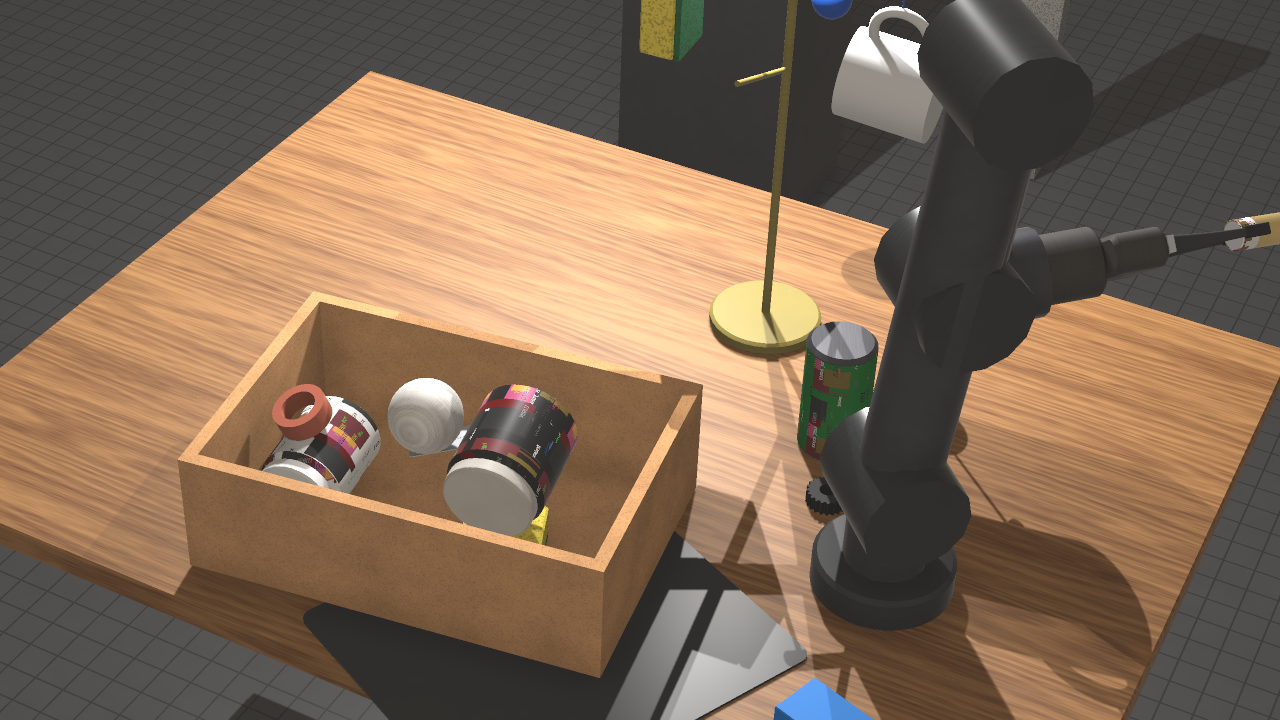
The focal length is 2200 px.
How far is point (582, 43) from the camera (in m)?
4.300
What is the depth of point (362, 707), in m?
2.888
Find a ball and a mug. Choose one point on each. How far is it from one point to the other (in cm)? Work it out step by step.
Ball: at (425, 415), depth: about 189.8 cm
Mug: at (886, 81), depth: about 197.9 cm
Gap across the image: about 50.4 cm
Depth gap = 197.9 - 189.8 = 8.1 cm
Straight-line distance = sqrt(gap across the image^2 + depth gap^2) = sqrt(50.4^2 + 8.1^2) = 51.0 cm
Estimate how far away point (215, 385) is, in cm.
212.3
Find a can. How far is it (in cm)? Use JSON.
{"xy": [834, 380], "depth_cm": 200.1}
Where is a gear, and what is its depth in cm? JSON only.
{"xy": [821, 497], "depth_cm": 200.2}
